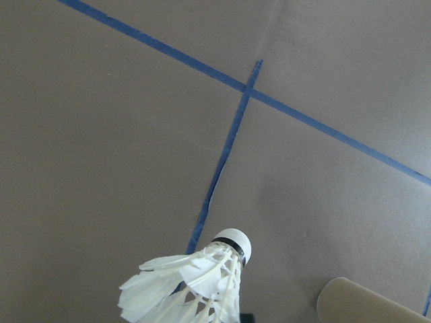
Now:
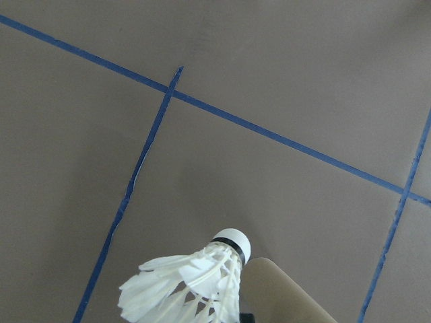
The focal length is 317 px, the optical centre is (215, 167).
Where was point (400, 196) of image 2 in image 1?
out of view
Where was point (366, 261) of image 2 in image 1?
[425, 268]
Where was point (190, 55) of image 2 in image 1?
[270, 45]
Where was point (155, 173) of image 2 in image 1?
[231, 192]
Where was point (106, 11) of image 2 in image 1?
out of view
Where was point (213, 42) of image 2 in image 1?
[294, 32]
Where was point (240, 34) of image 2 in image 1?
[321, 25]
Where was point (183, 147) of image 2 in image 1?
[262, 158]
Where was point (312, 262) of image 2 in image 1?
[383, 275]
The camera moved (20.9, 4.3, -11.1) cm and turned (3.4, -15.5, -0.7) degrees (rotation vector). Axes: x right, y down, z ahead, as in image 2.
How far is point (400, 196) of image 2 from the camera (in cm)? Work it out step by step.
Match in image 1: out of view, so can't triangulate
Depth by eye: about 48.7 cm
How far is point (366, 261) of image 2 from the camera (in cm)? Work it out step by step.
Match in image 1: (425, 268)
Lens distortion: small
Without the rotation = (425, 268) rotated by (-3.4, 15.5, 0.7) degrees = (587, 325)
Shift in x = 587 - 366 = 221 px
Pixels from centre = 587 - 215 = 372 px
Depth = (focal length * move right - pixels from centre * move ahead) / shift = (317 * 20.9 - 372 * (-11.1)) / 221 = (6625.3 - (-4129.2)) / 221 = 10754.5 / 221 = 48.7 cm
